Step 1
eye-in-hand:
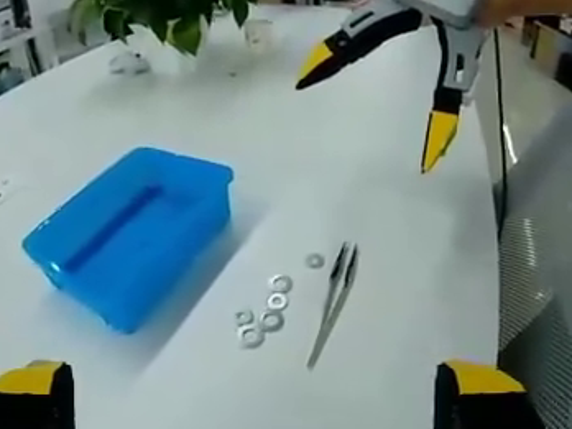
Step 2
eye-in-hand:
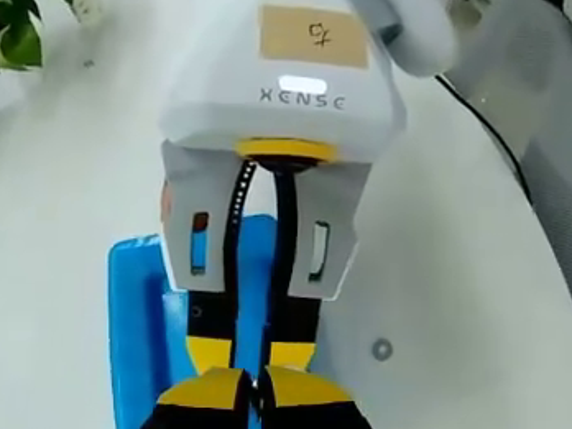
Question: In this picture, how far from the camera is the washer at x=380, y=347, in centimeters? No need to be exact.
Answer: approx. 23 cm

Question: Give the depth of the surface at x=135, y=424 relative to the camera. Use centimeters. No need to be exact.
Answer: approx. 18 cm

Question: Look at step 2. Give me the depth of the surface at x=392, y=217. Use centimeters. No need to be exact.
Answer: approx. 29 cm

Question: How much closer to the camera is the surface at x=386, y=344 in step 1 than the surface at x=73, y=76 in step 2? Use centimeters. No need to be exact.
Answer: 19 cm

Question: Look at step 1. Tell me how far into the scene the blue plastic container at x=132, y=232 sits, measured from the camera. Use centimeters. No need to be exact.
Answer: approx. 31 cm

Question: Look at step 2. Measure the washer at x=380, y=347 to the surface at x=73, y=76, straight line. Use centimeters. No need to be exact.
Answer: approx. 53 cm

